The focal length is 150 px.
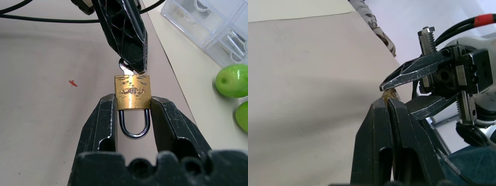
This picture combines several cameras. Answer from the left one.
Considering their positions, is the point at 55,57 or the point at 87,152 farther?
the point at 55,57

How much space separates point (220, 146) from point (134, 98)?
0.852 feet

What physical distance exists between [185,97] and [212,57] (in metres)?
0.18

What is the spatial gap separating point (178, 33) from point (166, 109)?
15.30 inches

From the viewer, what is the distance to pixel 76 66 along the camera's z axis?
25.9cm

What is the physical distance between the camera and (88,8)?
12.6 cm

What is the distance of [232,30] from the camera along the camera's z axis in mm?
342

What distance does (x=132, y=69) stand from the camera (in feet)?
0.38

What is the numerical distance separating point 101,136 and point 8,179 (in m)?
0.17

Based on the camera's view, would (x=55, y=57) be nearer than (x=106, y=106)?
No

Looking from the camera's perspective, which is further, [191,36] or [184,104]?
[191,36]

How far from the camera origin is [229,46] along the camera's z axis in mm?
363

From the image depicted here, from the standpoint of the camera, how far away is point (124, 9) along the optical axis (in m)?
0.10

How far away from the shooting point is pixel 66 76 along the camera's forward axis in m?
0.24

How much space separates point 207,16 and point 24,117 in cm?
42.2

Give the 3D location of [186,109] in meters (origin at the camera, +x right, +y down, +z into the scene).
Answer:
(0.124, 0.032, 0.295)

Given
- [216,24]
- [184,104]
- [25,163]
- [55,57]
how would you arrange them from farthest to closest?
1. [216,24]
2. [184,104]
3. [55,57]
4. [25,163]

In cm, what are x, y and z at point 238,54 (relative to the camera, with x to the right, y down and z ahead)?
(27.6, -9.0, 36.1)

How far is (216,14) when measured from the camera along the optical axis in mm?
346

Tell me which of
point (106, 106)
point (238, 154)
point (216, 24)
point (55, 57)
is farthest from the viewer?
point (216, 24)

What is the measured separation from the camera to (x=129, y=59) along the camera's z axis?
109 millimetres

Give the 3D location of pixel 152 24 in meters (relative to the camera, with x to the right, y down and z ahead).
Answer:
(0.075, -0.173, 0.386)

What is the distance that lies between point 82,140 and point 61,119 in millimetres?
166
